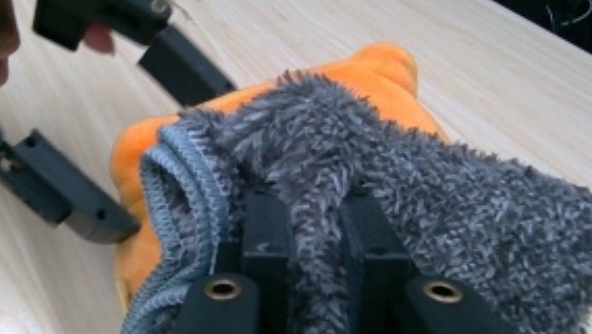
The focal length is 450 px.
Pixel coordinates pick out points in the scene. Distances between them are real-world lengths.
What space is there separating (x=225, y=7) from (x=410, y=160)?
0.346 metres

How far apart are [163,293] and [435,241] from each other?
2.33 inches

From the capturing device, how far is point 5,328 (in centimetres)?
17.6

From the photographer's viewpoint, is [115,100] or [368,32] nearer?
[115,100]

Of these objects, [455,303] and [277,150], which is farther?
[277,150]

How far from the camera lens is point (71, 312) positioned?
7.36 inches

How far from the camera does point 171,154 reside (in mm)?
99

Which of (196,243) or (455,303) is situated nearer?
(455,303)

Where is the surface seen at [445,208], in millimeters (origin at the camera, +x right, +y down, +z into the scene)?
(33, 9, 103)

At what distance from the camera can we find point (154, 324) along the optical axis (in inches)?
3.54

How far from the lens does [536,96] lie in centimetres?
39.2

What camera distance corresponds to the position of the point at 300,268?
0.085 meters

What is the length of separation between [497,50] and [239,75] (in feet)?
0.837

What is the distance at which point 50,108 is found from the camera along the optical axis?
0.276 metres

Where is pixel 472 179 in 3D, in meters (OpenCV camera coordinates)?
(0.040, 0.003, 0.105)

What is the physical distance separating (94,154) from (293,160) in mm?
194

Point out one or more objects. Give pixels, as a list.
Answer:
- toy (372, 77)

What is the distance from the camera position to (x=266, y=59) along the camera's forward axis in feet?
1.183
